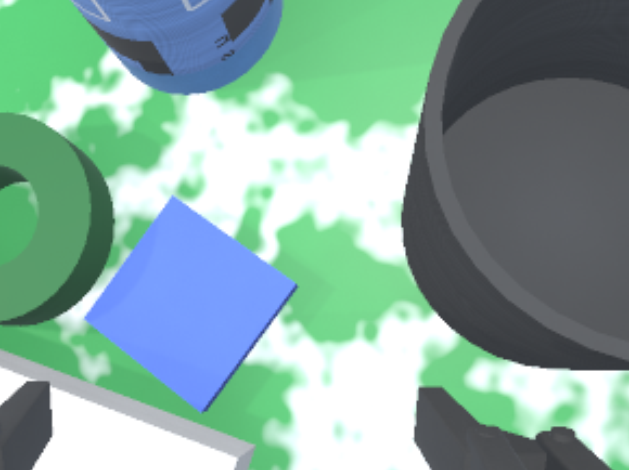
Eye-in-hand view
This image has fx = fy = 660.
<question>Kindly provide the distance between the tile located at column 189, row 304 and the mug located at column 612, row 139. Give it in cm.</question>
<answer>12.7 centimetres.</answer>
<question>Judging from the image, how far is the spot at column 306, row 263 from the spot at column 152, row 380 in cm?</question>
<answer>6.0 centimetres.</answer>
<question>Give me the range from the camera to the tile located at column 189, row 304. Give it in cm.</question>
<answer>19.6 centimetres.</answer>
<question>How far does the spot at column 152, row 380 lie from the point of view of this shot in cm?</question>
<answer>19.9 centimetres.</answer>
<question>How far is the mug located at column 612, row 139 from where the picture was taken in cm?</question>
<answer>19.9 centimetres.</answer>
